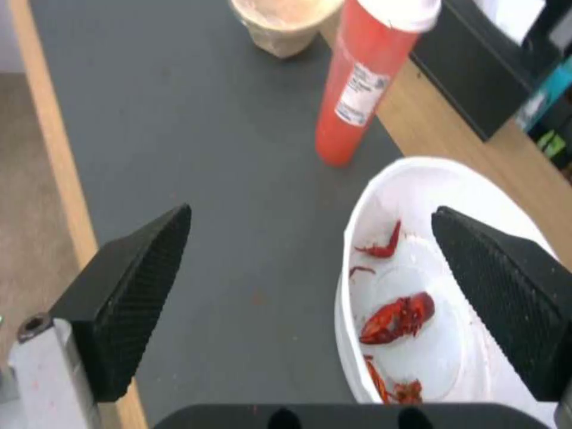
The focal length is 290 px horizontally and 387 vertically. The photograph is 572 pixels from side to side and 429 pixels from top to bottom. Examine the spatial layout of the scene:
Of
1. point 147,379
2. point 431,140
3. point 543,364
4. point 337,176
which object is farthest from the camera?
point 431,140

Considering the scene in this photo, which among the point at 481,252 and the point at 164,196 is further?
the point at 164,196

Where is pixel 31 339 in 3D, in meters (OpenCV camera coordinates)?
(-0.056, 0.021, 0.063)

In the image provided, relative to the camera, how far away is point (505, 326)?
0.276ft

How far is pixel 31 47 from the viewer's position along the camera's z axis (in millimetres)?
373

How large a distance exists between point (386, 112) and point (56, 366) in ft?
1.553

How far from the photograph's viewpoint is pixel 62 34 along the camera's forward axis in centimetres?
39.1

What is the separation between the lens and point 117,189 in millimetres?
321

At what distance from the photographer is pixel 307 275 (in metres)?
0.328

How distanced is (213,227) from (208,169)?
6.0 centimetres

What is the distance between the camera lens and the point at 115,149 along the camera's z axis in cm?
34.0

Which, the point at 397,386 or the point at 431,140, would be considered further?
the point at 431,140

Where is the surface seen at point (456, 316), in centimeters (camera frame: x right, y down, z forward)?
(20.1, 9.1, 34.0)

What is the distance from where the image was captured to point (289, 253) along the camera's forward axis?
0.334 meters

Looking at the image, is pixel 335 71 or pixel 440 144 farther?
pixel 440 144

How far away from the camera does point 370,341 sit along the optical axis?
30.6 cm

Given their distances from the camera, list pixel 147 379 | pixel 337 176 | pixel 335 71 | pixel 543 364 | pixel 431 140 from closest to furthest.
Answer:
pixel 543 364 < pixel 147 379 < pixel 335 71 < pixel 337 176 < pixel 431 140

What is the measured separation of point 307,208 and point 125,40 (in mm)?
316

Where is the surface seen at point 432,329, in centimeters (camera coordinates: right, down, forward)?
(16.7, 10.0, 33.0)

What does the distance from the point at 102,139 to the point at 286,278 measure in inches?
9.84

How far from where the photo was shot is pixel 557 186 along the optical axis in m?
0.476

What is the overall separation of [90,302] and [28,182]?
4.641ft

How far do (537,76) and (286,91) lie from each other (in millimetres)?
366
